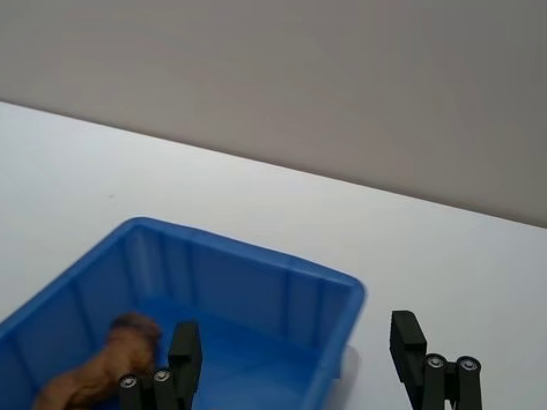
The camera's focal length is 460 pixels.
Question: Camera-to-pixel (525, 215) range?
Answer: Approximately 46.3 cm

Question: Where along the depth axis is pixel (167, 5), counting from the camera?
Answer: Approximately 51.7 cm

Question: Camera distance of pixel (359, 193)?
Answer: Approximately 50.3 cm

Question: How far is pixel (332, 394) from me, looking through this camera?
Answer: Approximately 30.0 cm

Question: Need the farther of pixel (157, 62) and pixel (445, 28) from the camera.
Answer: Pixel (157, 62)

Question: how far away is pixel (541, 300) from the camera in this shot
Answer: Approximately 37.2 cm

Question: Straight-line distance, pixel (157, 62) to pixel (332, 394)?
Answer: Approximately 43.9 cm

